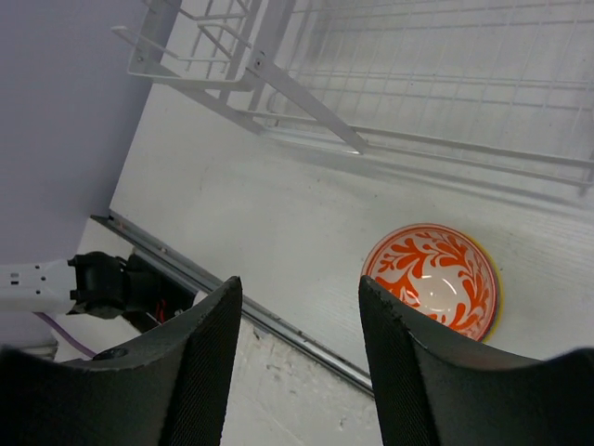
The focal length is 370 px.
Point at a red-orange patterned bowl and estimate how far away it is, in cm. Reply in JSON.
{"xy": [430, 265], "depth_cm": 34.4}
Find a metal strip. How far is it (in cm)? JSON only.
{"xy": [174, 265], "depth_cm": 61.0}
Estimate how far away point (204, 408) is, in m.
0.090
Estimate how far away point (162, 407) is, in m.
0.064
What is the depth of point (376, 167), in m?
0.439
